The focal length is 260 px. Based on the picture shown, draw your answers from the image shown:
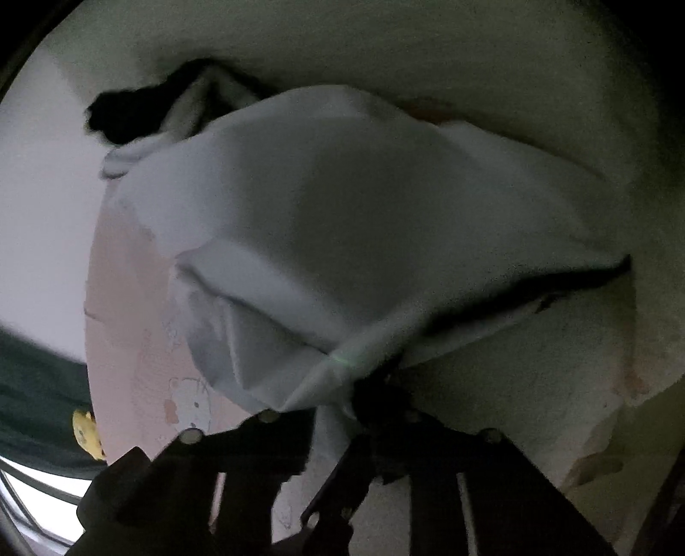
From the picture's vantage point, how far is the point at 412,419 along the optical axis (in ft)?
0.265

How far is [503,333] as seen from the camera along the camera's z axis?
0.116m

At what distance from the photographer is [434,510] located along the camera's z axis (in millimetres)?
44

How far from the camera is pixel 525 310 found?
0.099 metres

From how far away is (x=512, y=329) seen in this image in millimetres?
112

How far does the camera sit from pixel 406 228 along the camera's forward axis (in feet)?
0.365
